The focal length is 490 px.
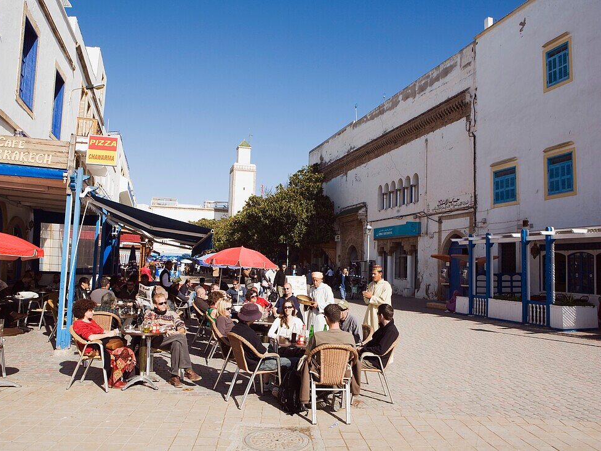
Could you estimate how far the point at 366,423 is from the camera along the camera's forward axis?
5.16m

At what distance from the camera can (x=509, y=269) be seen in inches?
686

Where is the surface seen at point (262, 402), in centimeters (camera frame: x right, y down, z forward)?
(-45, 210, 583)

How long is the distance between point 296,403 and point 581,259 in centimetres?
1268

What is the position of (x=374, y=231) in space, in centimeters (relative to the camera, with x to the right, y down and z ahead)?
(417, 31, 2747)

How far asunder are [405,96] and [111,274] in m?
16.9

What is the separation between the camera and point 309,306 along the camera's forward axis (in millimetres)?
8117

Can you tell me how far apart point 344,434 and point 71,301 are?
19.1 feet

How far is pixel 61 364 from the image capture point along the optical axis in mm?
7463

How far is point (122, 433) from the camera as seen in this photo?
4.60 metres

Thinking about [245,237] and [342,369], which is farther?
[245,237]

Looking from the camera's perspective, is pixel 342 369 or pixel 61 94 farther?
pixel 61 94

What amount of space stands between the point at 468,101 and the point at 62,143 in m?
16.6

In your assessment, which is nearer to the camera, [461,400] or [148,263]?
[461,400]

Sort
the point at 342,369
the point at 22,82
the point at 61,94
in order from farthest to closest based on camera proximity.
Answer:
the point at 61,94 → the point at 22,82 → the point at 342,369

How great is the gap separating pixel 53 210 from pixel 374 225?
17242 mm

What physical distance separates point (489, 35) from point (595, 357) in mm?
14213

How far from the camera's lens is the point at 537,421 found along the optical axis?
17.6 feet

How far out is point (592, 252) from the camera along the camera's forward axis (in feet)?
47.1

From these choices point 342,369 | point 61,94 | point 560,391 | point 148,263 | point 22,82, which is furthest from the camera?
point 148,263

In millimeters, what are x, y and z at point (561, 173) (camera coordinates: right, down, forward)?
(8223, -1623, 15433)

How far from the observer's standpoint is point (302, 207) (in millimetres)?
32469

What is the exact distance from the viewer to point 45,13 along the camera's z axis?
1308cm
